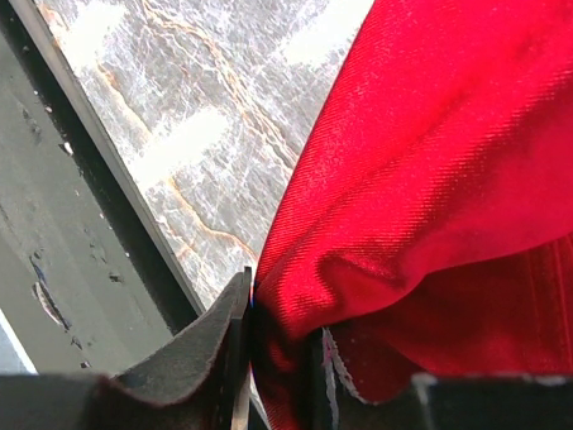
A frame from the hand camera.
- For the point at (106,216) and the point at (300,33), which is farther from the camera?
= point at (106,216)
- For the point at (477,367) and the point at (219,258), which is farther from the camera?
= point at (219,258)
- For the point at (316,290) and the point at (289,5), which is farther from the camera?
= point at (289,5)
